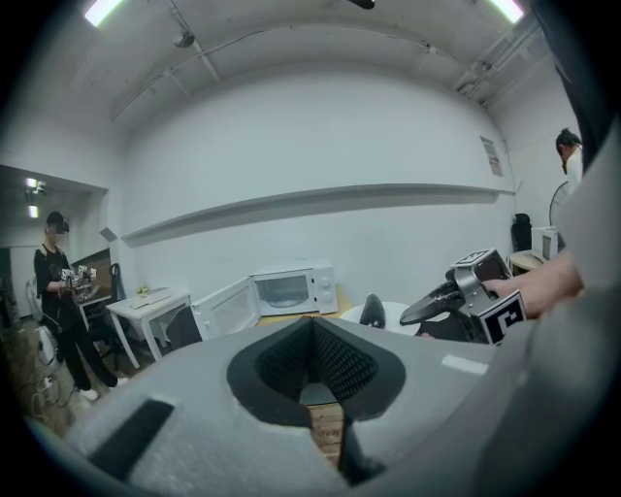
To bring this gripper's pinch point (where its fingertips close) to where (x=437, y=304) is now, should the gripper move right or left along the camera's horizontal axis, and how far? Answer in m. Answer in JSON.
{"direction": "right", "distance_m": 0.188}

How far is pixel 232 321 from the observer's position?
1.818 ft

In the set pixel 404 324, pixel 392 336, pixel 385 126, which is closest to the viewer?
pixel 392 336

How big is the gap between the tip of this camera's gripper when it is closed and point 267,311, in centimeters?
78.5

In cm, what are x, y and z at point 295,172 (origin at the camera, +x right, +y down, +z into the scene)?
(-11.6, -54.8, 100.2)

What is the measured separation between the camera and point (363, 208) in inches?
46.13

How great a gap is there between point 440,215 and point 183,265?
262.4 centimetres

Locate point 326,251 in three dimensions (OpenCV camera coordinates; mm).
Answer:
(124, 41, 1186)

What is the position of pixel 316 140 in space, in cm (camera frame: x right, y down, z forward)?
(4.2, -82.3, 98.3)

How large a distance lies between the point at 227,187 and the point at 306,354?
1.25m

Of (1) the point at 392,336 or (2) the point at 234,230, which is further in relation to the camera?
(2) the point at 234,230

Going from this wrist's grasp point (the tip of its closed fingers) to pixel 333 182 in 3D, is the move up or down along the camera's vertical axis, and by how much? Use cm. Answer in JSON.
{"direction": "up", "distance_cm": 52.6}

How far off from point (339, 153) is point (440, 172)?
96.5 cm

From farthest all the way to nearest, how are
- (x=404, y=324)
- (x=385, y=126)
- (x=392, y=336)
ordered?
(x=385, y=126)
(x=404, y=324)
(x=392, y=336)

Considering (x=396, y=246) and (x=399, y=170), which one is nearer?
(x=399, y=170)

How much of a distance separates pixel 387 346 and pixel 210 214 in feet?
4.96

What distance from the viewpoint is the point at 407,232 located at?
1179 mm

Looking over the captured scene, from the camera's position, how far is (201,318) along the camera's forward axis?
1.293 feet

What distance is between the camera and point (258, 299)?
777 millimetres

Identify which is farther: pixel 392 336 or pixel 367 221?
pixel 367 221

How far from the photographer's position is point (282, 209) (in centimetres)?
117.4

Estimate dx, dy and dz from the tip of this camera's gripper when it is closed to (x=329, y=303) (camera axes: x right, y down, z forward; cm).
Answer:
(8.5, 23.7, 61.1)

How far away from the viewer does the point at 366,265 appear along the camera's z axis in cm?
118.9

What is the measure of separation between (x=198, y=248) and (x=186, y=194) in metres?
0.51

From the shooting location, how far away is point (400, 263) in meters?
1.19

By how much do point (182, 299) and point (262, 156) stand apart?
154.1 cm

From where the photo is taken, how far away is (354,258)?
118.7 centimetres
